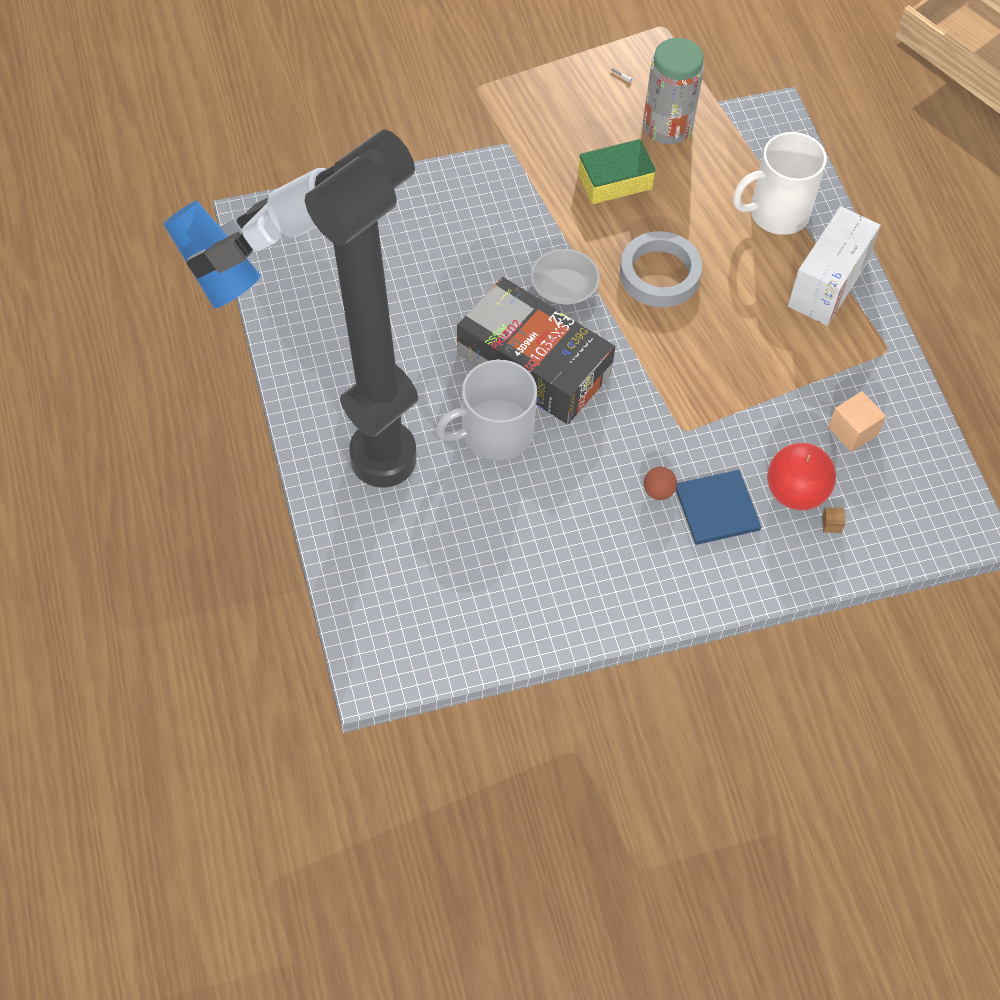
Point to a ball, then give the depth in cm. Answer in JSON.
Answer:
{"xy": [660, 483], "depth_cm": 195.4}

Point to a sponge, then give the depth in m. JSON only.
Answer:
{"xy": [616, 171], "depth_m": 2.180}

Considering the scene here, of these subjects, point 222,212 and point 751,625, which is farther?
point 222,212

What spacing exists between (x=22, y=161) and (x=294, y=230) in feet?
4.789

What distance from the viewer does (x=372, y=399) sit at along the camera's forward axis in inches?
72.65

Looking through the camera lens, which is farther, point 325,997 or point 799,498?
point 325,997

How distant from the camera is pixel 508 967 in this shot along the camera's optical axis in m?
2.420

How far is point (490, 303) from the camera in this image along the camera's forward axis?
204.1cm

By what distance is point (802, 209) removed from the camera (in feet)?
7.049

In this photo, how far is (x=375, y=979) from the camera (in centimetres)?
240.7

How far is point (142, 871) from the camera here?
247.6 cm

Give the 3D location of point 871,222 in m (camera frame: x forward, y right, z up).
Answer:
(2.100, 0.470, 0.351)

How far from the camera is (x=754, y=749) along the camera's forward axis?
102.15 inches

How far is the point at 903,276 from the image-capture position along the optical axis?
305.6cm

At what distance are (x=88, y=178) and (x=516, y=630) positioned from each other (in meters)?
1.642

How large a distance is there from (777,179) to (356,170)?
71.7cm

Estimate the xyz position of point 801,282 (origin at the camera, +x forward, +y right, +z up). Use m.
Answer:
(2.078, 0.377, 0.272)

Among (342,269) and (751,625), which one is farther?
(751,625)

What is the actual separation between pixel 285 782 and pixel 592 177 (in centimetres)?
103.7
